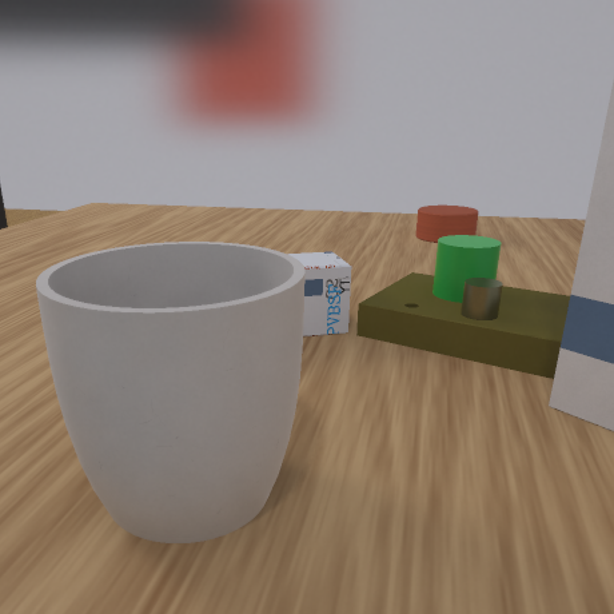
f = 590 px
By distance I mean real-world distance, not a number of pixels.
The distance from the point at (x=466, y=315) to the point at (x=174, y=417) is 0.17 m.
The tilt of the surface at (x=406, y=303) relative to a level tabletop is 3°.
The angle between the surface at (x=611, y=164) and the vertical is 0°.
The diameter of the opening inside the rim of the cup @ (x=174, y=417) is 0.06 m.
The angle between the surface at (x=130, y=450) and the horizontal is 84°.
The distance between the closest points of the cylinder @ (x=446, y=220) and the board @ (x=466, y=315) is 0.16 m.
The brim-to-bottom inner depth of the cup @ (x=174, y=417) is 0.06 m.
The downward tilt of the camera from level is 18°.
